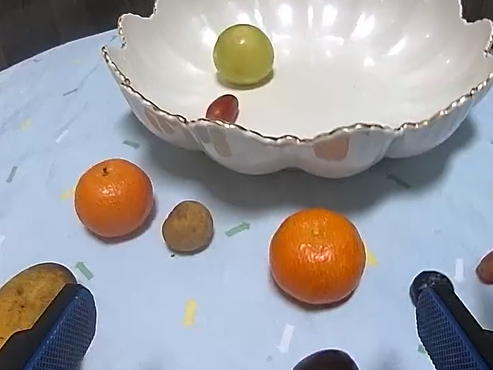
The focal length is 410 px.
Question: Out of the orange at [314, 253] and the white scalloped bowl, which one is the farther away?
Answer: the white scalloped bowl

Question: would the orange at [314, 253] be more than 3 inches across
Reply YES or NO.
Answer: NO

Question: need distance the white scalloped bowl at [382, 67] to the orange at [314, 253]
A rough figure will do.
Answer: approx. 9 inches

